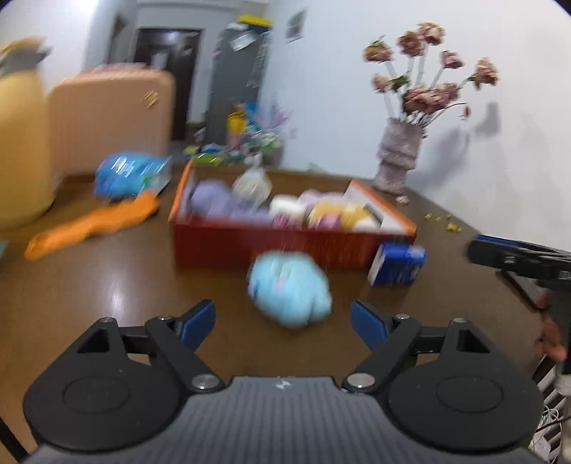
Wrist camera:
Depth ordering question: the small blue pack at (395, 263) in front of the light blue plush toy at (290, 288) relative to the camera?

No.

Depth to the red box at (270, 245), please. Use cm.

Roughly 30.2cm.

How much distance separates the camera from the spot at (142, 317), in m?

Estimated at 0.221m.

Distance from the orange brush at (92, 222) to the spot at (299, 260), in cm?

Roughly 31.3cm.

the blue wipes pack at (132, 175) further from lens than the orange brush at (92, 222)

Yes.

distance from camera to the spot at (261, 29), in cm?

It's about 241.1cm away.

